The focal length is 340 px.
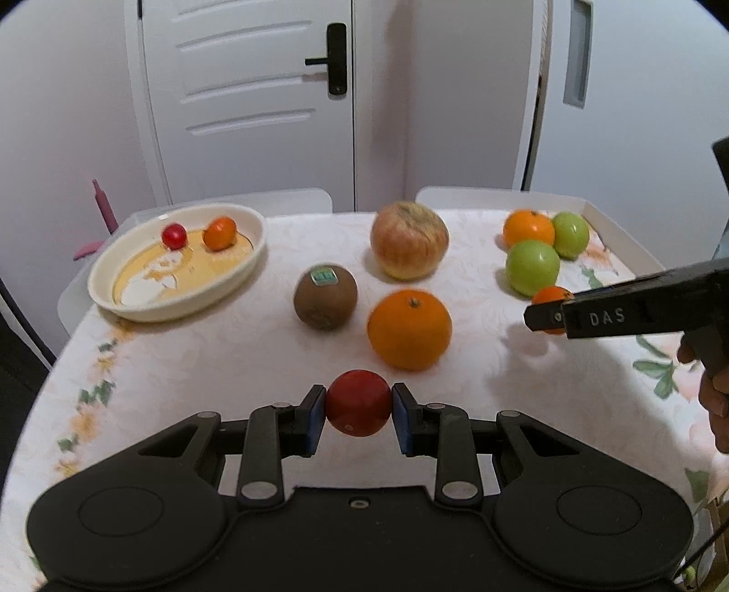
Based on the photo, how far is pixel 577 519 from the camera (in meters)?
0.04

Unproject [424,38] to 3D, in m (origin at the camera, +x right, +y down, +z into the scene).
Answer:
(0.183, -0.793, 0.720)

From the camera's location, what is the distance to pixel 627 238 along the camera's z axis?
332 mm

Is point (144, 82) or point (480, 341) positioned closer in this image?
point (480, 341)

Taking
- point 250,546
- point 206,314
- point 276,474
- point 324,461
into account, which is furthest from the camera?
point 206,314

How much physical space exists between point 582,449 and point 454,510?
0.04 m

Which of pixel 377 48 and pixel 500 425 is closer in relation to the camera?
pixel 500 425

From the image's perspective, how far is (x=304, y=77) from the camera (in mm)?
943

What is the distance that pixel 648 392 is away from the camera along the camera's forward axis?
7.96 inches

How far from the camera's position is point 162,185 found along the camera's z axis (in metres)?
1.12

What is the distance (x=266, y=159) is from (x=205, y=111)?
307mm

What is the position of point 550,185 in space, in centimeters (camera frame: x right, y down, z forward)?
(31.4, -21.6, 47.0)

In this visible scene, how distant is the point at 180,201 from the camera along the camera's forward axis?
3.903ft

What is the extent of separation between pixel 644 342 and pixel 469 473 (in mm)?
307

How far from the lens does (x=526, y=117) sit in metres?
0.39

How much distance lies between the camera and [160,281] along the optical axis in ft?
0.99

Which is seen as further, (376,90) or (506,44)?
(376,90)

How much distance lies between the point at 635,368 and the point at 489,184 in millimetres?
439

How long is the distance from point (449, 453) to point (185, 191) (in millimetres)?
1409

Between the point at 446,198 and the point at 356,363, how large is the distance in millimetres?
269

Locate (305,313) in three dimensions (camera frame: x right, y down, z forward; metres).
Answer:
(-0.040, -0.002, 0.247)

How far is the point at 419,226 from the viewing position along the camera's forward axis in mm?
275

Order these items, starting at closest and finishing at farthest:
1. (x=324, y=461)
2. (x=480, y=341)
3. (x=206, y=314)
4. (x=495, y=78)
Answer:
(x=324, y=461)
(x=480, y=341)
(x=206, y=314)
(x=495, y=78)
